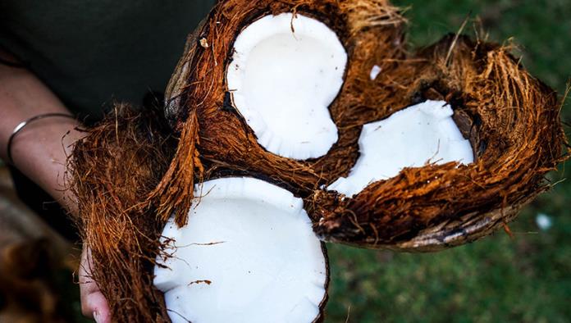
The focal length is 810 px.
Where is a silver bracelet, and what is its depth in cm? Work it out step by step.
Pixel: (27, 123)
Opposite edges: (6, 148), (65, 113)
Span in the image = √((65 − 6)² + (148 − 113)²) = 69 px
True span ≈ 5.8 cm
Distance from the camera = focal length × true span ÷ span in the image = 810 × 5.8 ÷ 69 = 68.1 cm
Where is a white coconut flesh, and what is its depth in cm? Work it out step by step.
Pixel: (406, 145)
Opposite edges: (327, 188), (455, 124)
Span in the image = √((455 − 327)² + (188 − 124)²) = 143 px
True span ≈ 11.5 cm
Distance from the camera = focal length × true span ÷ span in the image = 810 × 11.5 ÷ 143 = 65.1 cm
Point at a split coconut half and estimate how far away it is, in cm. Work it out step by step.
Pixel: (287, 84)
Opposite edges: (279, 15), (299, 157)
Span in the image = √((299 − 279)² + (157 − 15)²) = 143 px
True span ≈ 11.6 cm
Distance from the camera = focal length × true span ÷ span in the image = 810 × 11.6 ÷ 143 = 65.7 cm
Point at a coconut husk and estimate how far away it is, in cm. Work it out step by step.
Pixel: (454, 188)
Opposite edges: (370, 247), (535, 79)
Span in the image = √((535 − 370)² + (247 − 79)²) = 235 px
True span ≈ 17.6 cm
Distance from the camera = focal length × true span ÷ span in the image = 810 × 17.6 ÷ 235 = 60.7 cm
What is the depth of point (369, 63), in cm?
70.0
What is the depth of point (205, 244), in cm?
60.2
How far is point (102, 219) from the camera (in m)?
0.604
